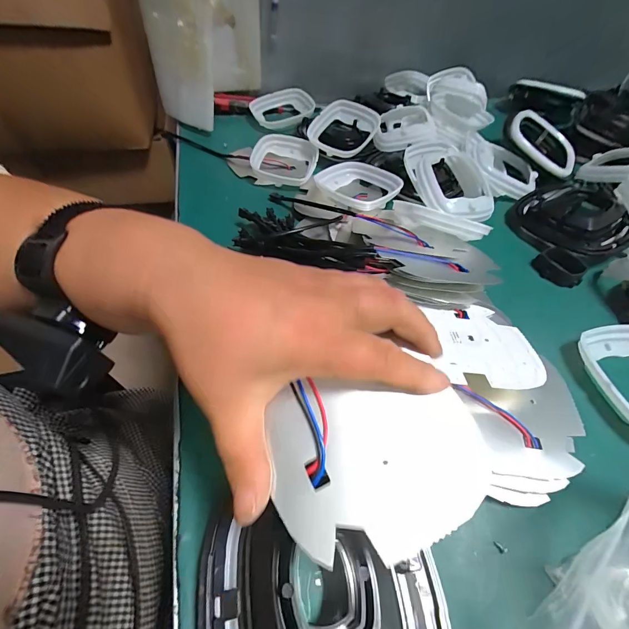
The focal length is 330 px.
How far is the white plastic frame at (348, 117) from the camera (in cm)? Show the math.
Endpoints: (365, 106), (326, 155)
Actual size ≈ 9.1 cm
Size in pixels = √((365 - 326)² + (155 - 106)²) = 63 px
Depth = focal length · actual size / size in pixels = 330 · 9.1 / 63 = 47.7 cm
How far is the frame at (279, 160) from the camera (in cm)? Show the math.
Endpoints: (249, 159), (318, 159)
Actual size ≈ 9.8 cm
Size in pixels = 318 - 249 = 69 px
Depth = focal length · actual size / size in pixels = 330 · 9.8 / 69 = 46.9 cm
